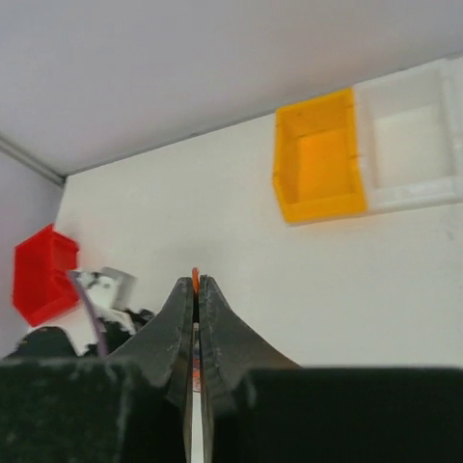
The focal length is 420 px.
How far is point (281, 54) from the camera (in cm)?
68.0
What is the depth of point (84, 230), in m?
0.928
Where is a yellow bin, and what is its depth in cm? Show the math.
Pixel: (317, 178)
Edge pixels: (308, 101), (323, 218)
Apparent span = √((323 - 308)² + (218 - 101)²) = 118 px
Actual span ≈ 18.4 cm
Distance from the camera = focal length × actual span / apparent span = 420 × 18.4 / 118 = 65.5 cm
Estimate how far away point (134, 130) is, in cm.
89.1
